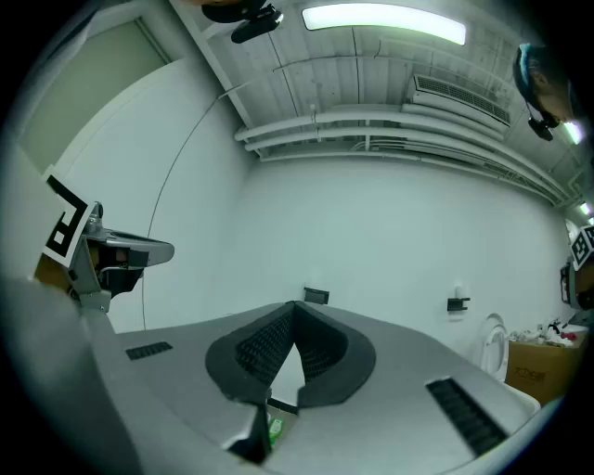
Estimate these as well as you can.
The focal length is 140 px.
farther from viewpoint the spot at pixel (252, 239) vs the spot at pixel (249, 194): the spot at pixel (249, 194)
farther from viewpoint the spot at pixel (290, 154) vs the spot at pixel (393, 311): the spot at pixel (290, 154)
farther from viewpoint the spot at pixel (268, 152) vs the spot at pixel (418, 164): the spot at pixel (268, 152)
